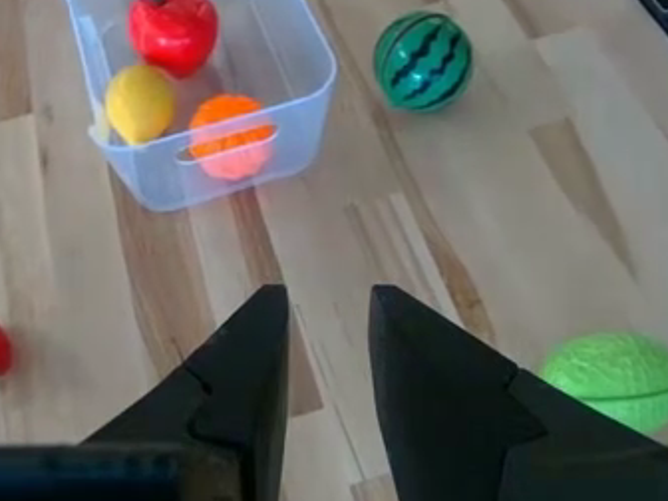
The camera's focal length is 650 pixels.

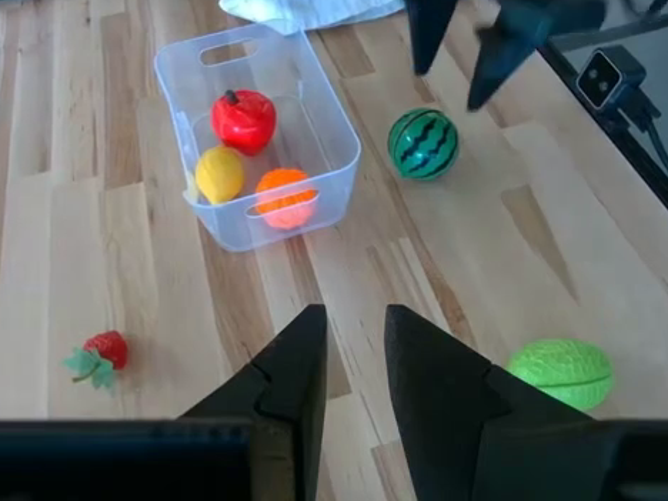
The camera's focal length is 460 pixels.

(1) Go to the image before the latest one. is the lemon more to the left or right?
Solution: Left
